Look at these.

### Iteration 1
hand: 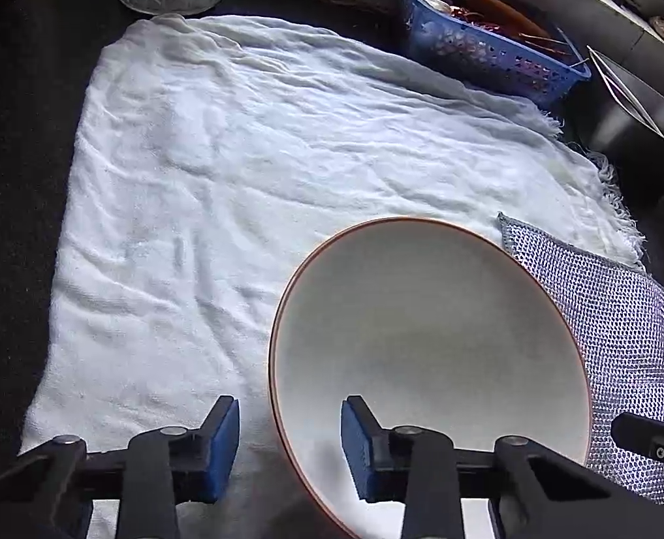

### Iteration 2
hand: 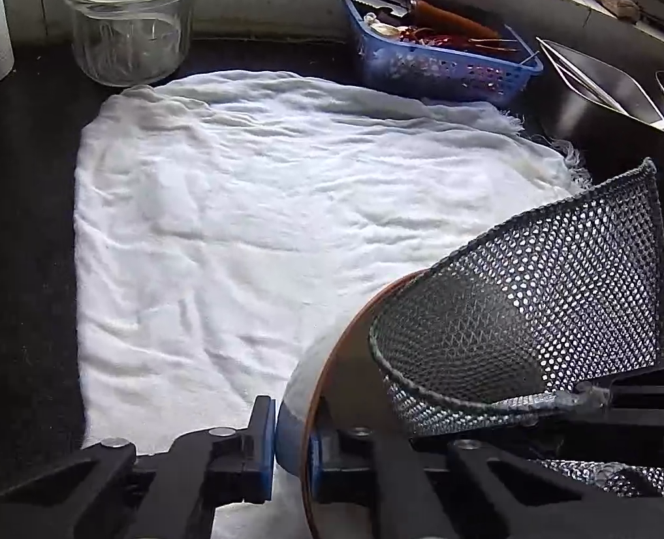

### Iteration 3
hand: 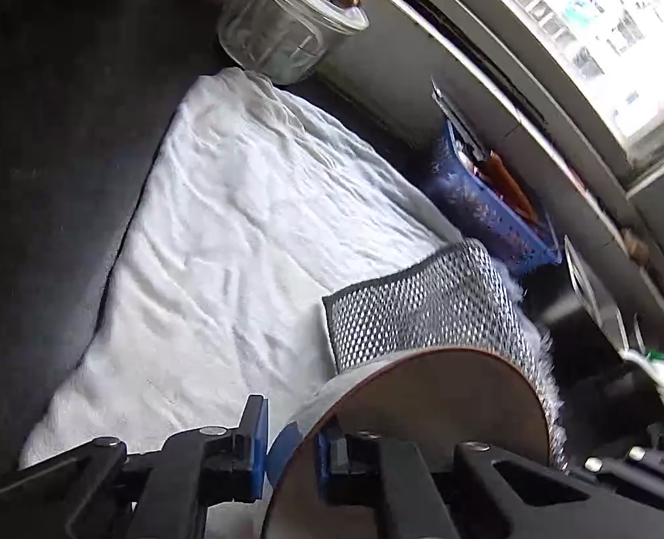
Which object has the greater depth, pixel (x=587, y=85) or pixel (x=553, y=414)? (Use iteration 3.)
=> Pixel (x=587, y=85)
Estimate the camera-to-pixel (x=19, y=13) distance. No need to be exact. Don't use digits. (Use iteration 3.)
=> Two hundred twenty-four millimetres
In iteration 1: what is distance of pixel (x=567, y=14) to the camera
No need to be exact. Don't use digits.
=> Three hundred seventy-eight millimetres
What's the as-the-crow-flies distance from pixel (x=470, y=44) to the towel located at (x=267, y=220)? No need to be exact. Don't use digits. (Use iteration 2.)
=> Two hundred sixty millimetres
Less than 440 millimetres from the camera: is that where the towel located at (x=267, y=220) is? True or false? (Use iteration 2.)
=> True
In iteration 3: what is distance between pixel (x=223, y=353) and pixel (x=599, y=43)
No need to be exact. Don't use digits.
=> Five hundred sixty-two millimetres
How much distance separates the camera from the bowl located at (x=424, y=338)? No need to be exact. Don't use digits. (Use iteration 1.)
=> One hundred seventy-four millimetres
